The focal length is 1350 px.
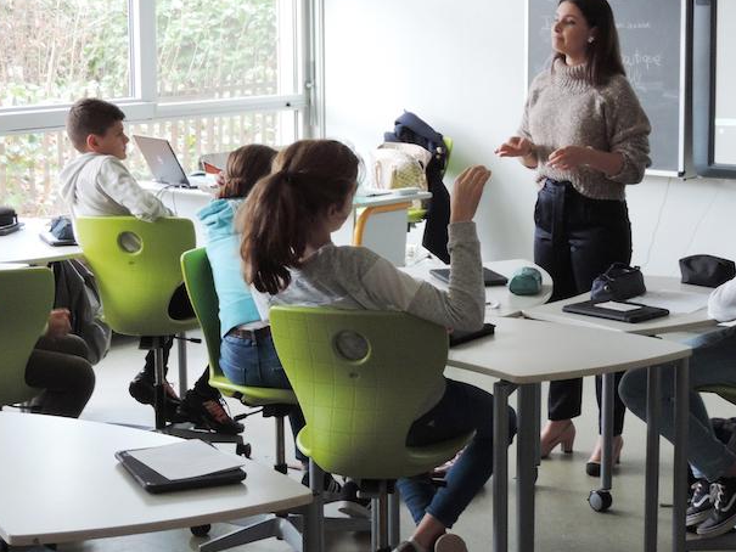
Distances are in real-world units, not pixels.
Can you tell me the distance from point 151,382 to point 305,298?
1.63m

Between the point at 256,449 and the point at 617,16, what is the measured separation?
2.84m

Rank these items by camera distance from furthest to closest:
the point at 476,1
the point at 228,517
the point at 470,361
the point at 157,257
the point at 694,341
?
the point at 476,1, the point at 157,257, the point at 694,341, the point at 470,361, the point at 228,517

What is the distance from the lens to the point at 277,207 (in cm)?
292

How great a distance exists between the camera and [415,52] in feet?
23.0

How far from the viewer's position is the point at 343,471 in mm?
3024

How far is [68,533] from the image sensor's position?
2078mm

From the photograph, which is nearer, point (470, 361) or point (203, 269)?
point (470, 361)

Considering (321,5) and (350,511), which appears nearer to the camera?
(350,511)

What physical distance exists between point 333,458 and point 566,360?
564mm

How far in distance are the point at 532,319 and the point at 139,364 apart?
2.68 metres

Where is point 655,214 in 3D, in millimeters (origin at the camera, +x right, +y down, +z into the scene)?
(1346, -288, 6335)

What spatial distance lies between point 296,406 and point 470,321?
78 cm

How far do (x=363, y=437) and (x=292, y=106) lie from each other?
472 centimetres

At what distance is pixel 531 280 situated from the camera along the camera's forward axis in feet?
12.3

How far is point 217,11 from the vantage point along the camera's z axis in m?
7.13

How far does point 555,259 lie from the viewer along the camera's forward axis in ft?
13.9

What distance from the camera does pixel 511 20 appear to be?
6.64 m

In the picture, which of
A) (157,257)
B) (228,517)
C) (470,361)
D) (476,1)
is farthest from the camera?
(476,1)

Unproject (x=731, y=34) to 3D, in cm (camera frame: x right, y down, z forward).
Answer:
(161, -107, 596)

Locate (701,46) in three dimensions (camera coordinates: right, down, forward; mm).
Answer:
(1488, -1023, 6003)

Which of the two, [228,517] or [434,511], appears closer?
[228,517]

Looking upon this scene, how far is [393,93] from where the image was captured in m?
7.16
